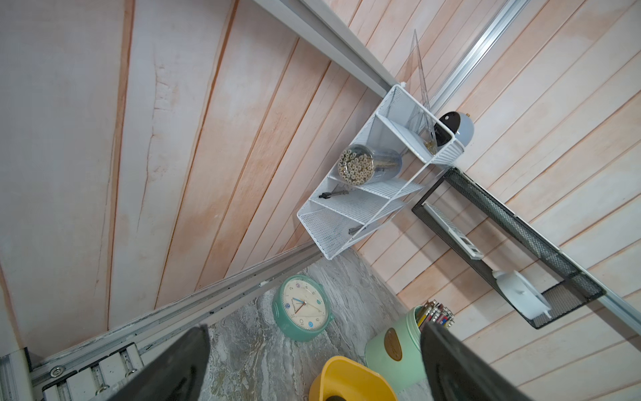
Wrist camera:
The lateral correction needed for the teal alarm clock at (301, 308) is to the left.
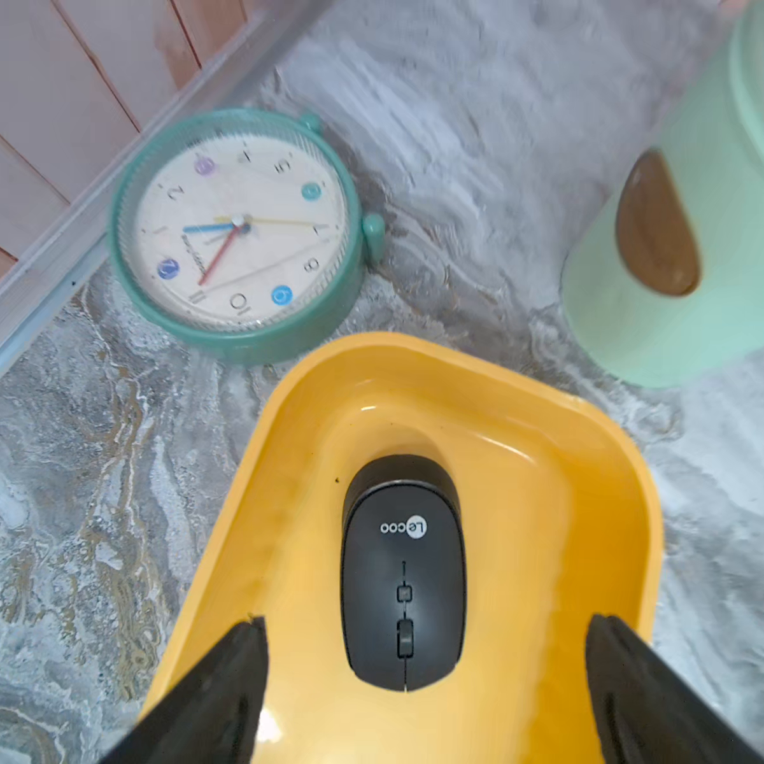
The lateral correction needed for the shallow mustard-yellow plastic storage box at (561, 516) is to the right.
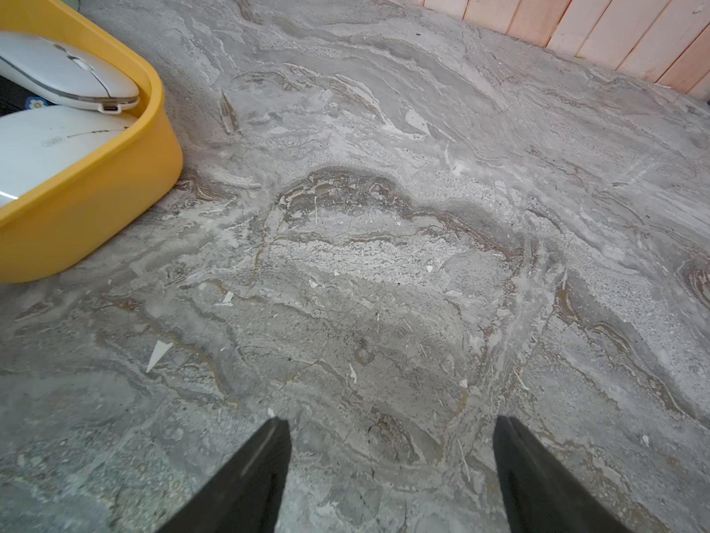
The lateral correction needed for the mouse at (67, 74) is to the left.
